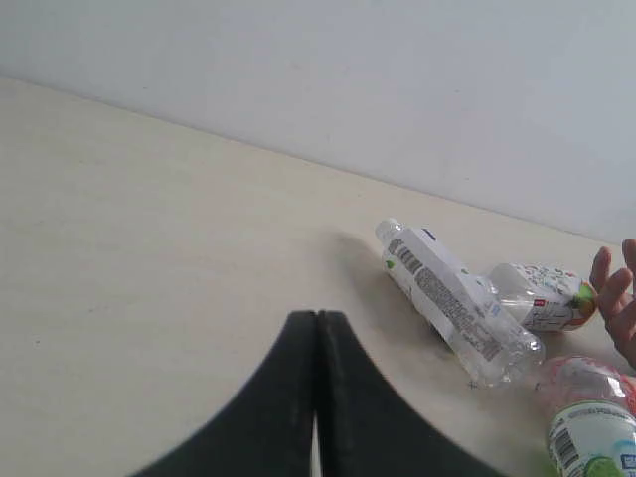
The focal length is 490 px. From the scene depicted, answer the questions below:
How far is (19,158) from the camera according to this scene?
464 millimetres

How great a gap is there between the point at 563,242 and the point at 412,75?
40.3cm

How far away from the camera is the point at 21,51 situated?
58.1cm

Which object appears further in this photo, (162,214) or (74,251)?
(162,214)

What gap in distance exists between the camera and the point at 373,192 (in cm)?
70.7

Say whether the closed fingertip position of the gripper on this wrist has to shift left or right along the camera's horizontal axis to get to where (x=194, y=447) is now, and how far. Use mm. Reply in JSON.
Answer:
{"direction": "left", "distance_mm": 17}

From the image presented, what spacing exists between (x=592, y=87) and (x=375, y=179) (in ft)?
1.111

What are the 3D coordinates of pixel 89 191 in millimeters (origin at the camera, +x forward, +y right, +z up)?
(462, -212, 23)

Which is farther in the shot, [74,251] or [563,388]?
[563,388]

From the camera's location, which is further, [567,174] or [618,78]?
[567,174]

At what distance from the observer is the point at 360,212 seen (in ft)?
2.096

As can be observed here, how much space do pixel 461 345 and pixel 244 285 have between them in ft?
0.649

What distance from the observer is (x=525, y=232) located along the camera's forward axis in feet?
2.640

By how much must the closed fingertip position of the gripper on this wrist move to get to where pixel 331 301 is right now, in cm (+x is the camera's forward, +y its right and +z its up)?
(34.3, 1.3, -4.9)

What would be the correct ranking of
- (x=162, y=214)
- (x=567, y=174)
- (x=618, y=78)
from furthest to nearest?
(x=567, y=174), (x=618, y=78), (x=162, y=214)

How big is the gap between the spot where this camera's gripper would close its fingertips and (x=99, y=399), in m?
0.237

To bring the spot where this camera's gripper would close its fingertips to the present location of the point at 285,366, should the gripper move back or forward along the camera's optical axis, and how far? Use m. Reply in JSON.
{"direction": "back", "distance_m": 0.031}

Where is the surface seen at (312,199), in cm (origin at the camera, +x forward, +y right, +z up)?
(61.9, -0.4, 2.2)

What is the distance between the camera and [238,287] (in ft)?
1.406

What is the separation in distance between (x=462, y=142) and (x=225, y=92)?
357 millimetres

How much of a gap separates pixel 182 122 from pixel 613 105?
2.074 ft

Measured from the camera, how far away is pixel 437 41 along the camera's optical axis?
2.105 feet

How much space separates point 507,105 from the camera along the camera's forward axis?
0.714m

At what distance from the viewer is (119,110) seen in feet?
2.028

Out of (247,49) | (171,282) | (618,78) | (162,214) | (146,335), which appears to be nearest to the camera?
(146,335)

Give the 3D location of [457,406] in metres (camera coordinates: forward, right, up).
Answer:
(0.412, 0.118, -0.159)

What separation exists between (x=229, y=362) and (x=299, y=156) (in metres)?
0.403
